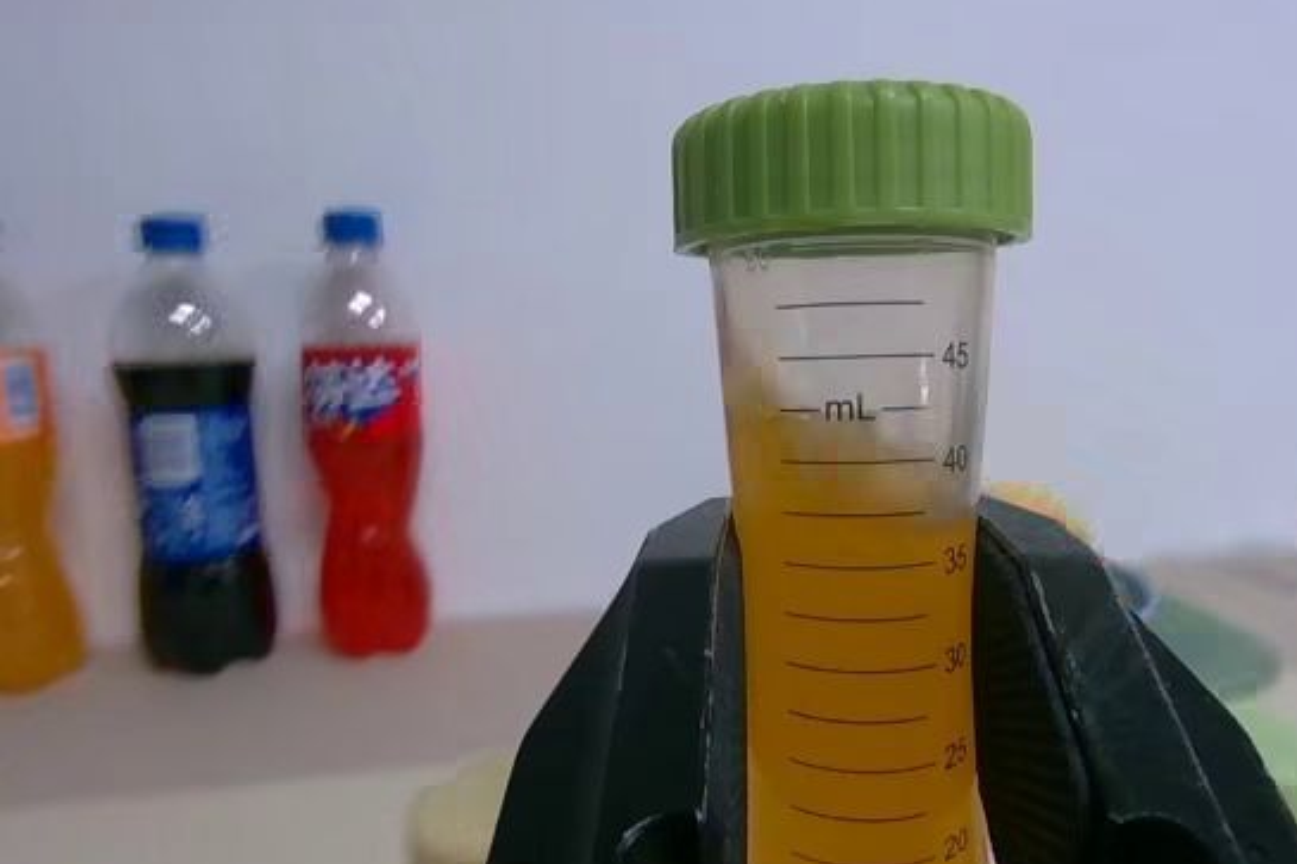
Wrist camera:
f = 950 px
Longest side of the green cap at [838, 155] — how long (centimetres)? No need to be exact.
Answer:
3cm
